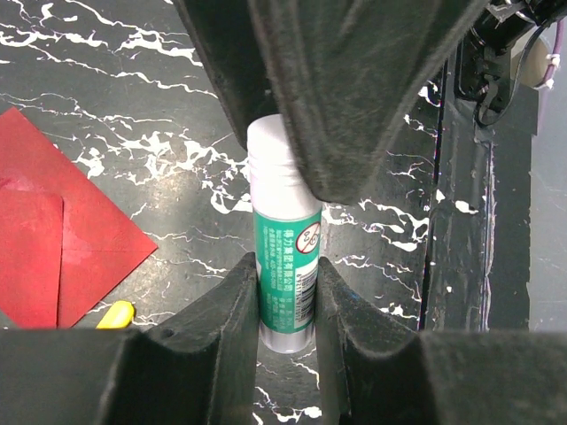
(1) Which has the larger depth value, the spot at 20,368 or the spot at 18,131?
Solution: The spot at 18,131
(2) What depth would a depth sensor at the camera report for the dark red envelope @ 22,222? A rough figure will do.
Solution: 30 cm
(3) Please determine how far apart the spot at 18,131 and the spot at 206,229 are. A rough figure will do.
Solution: 17 cm
